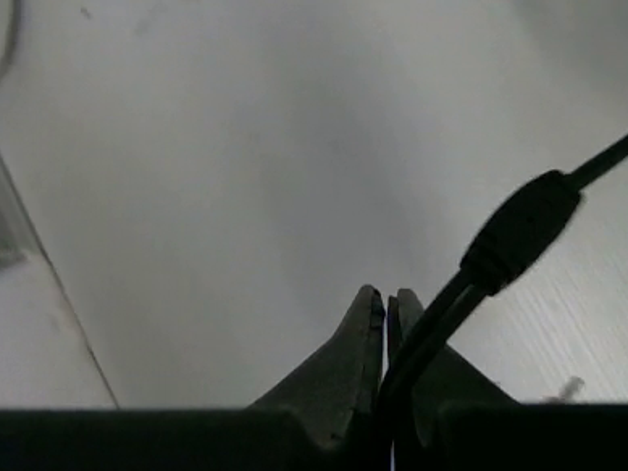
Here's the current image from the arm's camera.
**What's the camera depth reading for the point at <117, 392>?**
15.1 in

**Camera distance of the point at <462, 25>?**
13.1 in

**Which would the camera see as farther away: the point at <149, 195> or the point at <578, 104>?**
The point at <149, 195>

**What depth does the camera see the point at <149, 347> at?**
14.9 in

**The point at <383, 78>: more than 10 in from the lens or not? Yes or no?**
Yes

